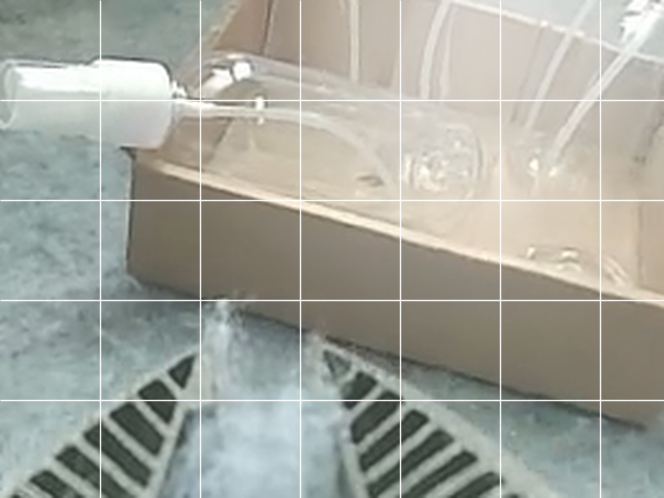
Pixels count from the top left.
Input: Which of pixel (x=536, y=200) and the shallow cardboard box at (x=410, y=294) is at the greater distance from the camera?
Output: Pixel (x=536, y=200)
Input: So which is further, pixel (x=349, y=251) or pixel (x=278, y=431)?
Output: Pixel (x=349, y=251)
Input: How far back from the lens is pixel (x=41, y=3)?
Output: Approximately 44.5 cm
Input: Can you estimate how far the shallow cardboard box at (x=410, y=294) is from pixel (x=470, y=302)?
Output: Approximately 1.6 cm
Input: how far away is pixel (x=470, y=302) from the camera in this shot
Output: Approximately 30.1 cm
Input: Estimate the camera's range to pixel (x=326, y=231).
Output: Approximately 29.9 cm
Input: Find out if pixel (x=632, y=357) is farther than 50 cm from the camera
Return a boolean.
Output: False
